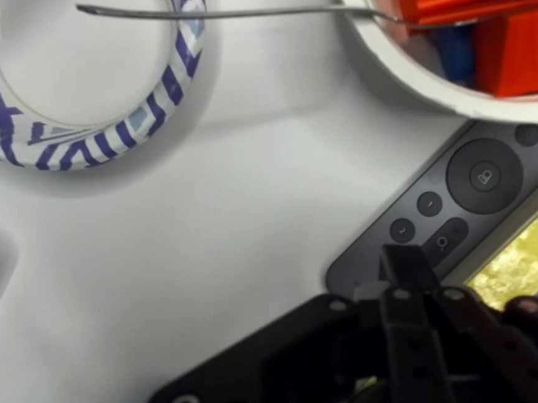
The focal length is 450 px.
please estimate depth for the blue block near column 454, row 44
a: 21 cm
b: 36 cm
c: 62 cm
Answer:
a
